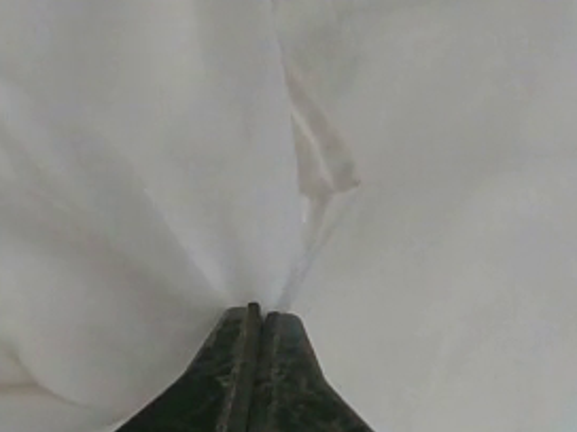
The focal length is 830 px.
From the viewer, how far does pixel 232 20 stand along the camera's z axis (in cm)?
19.7

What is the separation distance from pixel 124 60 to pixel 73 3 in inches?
0.67

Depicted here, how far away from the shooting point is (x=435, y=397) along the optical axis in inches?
9.79

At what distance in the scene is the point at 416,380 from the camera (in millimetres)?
246

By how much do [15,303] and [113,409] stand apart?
37 mm

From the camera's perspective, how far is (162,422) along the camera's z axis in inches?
3.59

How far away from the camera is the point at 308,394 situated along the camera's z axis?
0.326ft

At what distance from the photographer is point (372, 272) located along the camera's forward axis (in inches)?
9.16

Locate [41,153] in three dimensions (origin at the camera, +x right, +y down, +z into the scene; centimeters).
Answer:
(-5.9, -1.5, 19.7)

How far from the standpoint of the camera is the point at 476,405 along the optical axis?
0.253 metres

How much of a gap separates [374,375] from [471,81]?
88 millimetres

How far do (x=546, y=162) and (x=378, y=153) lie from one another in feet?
0.169

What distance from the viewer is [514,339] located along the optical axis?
25.0cm

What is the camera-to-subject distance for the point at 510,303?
0.247 m

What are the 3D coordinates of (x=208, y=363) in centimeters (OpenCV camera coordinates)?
(-1.1, 2.0, 11.2)

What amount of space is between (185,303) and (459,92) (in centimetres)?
9.2

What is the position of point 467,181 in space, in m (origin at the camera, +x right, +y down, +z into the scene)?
(0.050, -0.010, 0.232)
